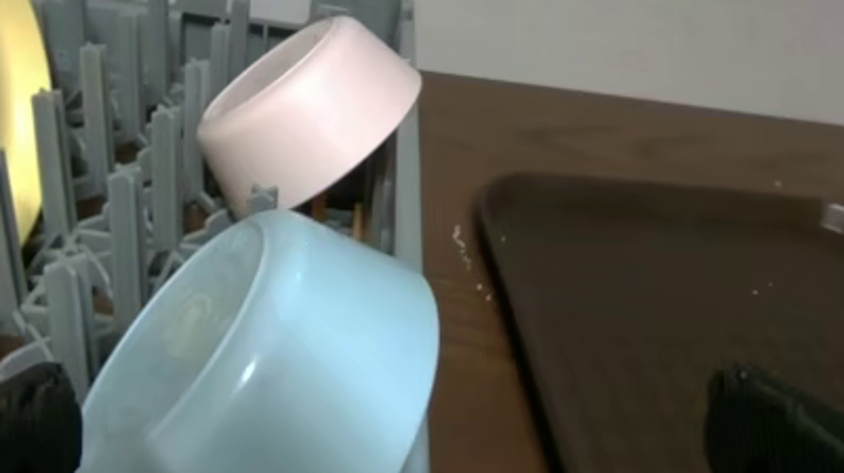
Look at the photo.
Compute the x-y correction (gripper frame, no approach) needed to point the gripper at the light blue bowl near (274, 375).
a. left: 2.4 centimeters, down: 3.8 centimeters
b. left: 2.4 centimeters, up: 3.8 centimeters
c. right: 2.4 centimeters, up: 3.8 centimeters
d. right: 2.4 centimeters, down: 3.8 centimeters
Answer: a. left: 2.4 centimeters, down: 3.8 centimeters
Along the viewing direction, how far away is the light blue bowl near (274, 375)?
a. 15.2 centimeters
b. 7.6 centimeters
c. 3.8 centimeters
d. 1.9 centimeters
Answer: a. 15.2 centimeters
